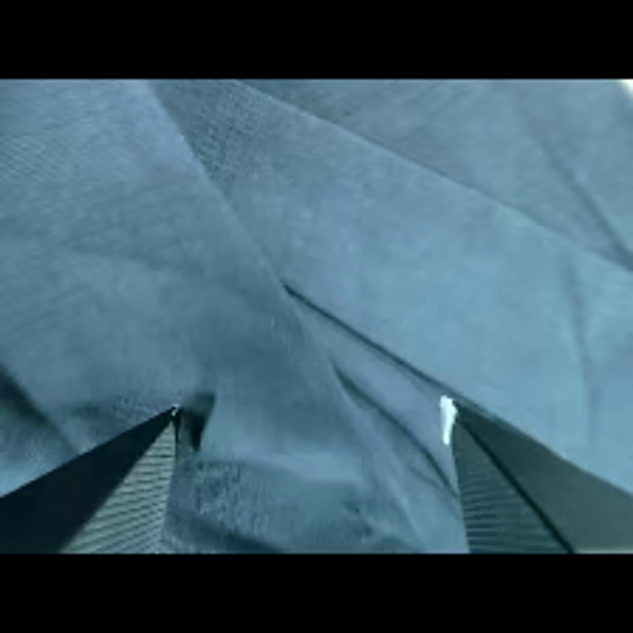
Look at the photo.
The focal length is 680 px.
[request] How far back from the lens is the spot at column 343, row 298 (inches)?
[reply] 8
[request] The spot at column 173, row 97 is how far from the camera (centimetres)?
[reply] 18
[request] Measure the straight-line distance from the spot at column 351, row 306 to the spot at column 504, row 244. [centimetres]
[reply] 5
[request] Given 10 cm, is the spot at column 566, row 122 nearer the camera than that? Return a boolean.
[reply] false
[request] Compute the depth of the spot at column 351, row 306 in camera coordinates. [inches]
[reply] 8
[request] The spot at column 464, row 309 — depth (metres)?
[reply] 0.21
